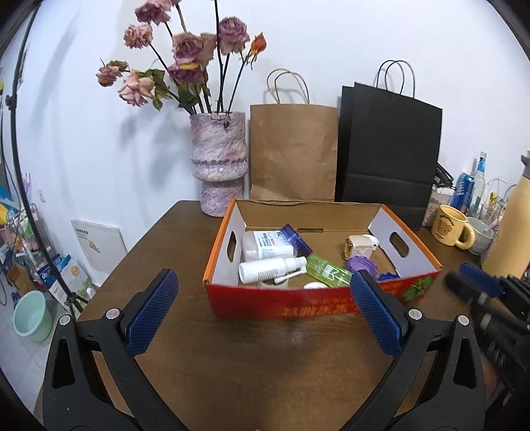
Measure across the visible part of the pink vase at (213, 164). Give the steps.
Actual span: about 12.2 cm
Endpoints: (192, 166), (247, 163)
Apparent span = sqrt((247 - 192)^2 + (166 - 163)^2) = 55 px
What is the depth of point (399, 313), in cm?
6.1
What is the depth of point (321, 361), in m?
0.18
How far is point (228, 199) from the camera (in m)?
0.46
